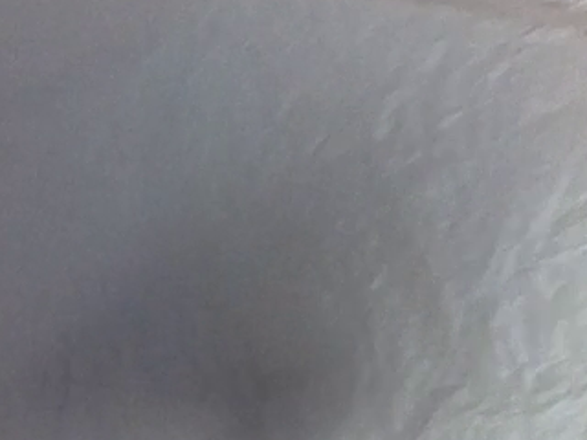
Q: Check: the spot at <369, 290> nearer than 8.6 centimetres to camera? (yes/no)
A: No
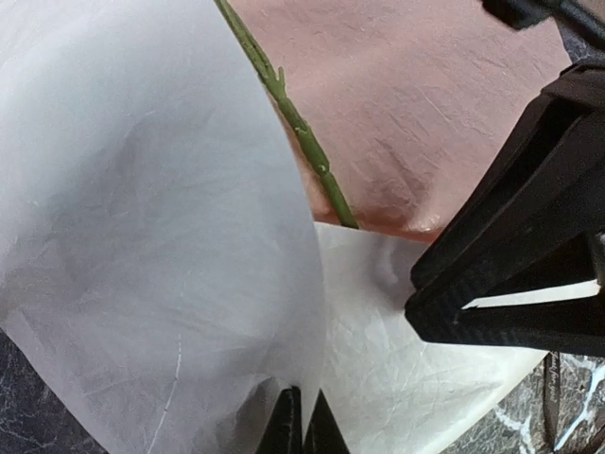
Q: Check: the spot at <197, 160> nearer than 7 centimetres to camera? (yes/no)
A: No
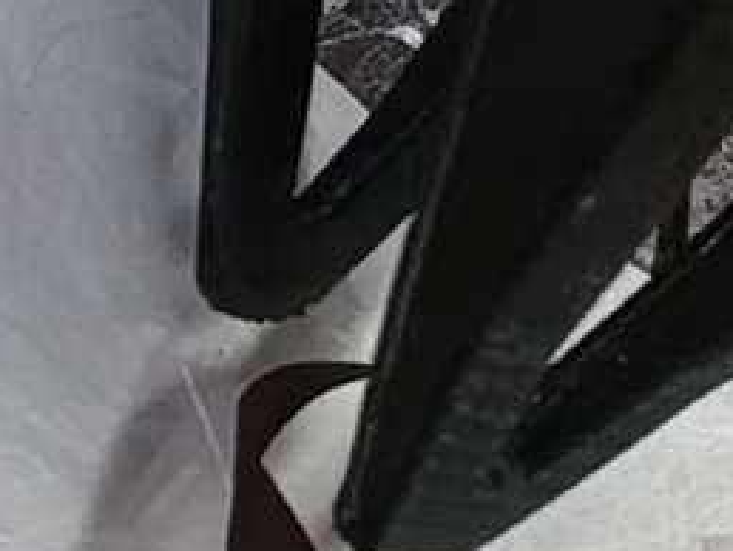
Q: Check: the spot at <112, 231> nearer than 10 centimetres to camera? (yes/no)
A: No
